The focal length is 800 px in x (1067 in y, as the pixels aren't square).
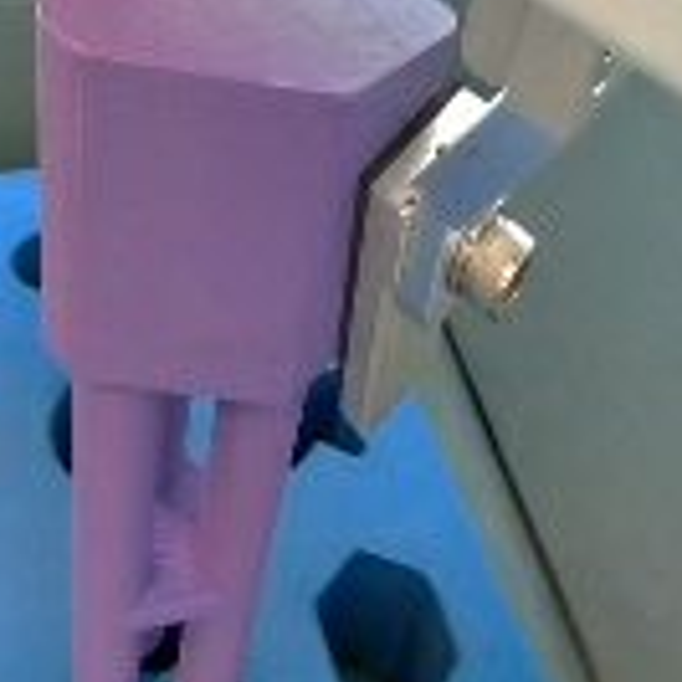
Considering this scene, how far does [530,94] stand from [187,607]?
0.336 feet

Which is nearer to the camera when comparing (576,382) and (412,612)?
(412,612)

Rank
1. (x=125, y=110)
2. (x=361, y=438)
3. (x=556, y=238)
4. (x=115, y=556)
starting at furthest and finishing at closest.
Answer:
(x=556, y=238) > (x=361, y=438) > (x=115, y=556) > (x=125, y=110)

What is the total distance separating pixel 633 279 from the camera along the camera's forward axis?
353mm

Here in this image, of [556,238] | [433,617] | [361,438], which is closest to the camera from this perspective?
[433,617]

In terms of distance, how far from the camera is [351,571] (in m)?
0.253

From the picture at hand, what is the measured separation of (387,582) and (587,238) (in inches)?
6.86

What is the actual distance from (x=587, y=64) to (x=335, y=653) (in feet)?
0.685

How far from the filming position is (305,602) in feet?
0.770

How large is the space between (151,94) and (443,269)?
0.142 ft

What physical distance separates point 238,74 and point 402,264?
3.1 centimetres

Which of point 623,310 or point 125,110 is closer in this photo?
point 125,110

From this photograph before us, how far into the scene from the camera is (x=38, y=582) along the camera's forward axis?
215mm

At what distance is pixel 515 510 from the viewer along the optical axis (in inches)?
13.68

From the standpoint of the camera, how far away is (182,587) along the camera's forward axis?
0.160m

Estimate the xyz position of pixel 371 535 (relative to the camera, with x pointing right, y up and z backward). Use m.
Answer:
(0.009, -0.046, -0.255)

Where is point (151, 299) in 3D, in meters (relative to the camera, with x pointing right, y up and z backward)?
(-0.027, 0.004, -0.112)

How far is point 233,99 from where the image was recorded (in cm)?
9.8

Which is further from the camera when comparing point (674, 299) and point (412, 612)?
point (674, 299)

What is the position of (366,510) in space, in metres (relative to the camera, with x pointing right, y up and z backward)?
(0.008, -0.041, -0.261)

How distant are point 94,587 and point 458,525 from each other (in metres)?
0.148

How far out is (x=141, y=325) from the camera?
0.114m

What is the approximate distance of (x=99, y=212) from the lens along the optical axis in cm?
10.4
